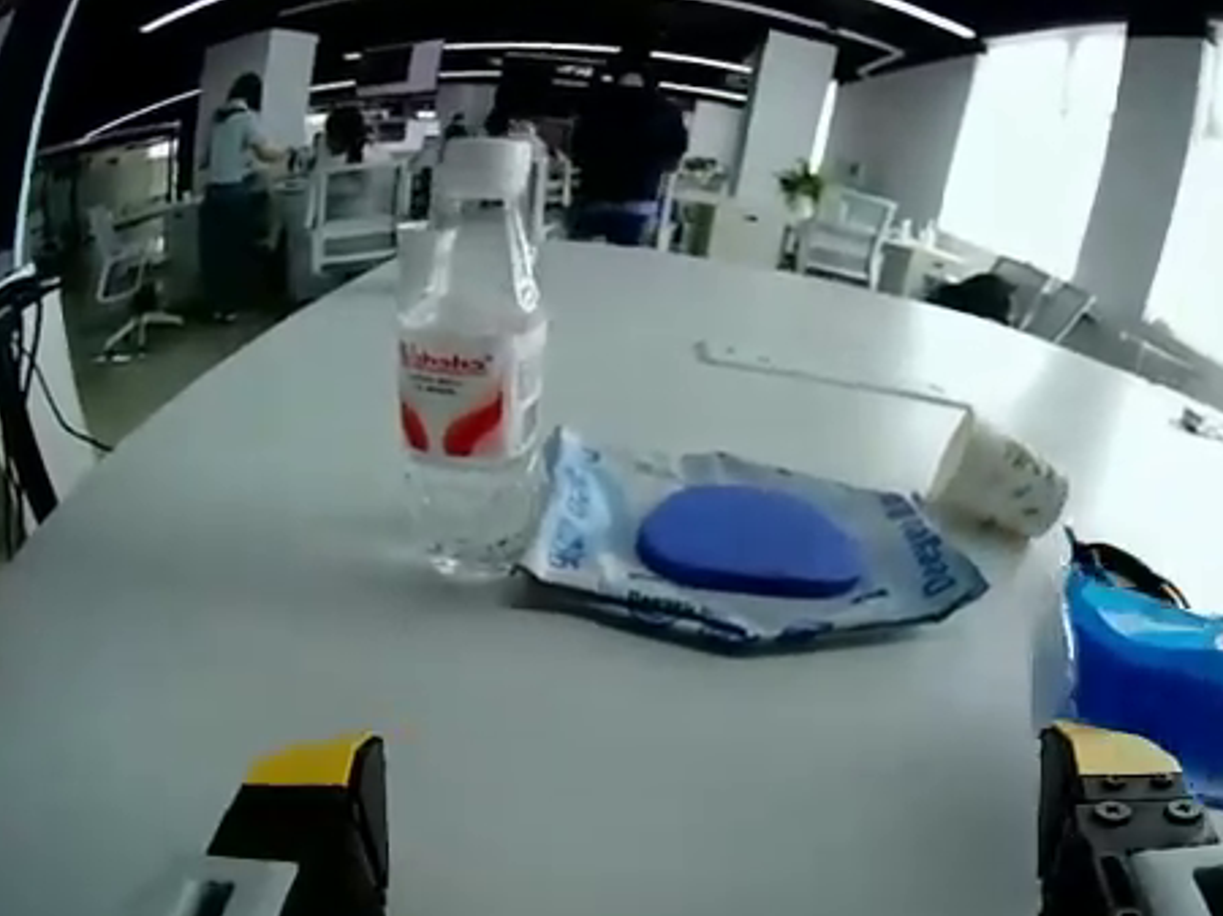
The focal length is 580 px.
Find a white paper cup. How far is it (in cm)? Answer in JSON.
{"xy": [998, 474], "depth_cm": 32.3}
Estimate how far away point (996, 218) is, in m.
3.221
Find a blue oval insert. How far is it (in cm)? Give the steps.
Location: (748, 550)
Edge pixels: (640, 528), (859, 550)
Size in pixels = √((859 - 640)² + (550 - 528)²) = 220 px
Real size ≈ 11.2 cm
Distance = focal length · real size / size in pixels = 580 · 11.2 / 220 = 29.5 cm
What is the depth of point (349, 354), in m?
0.423
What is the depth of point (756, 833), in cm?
16.3
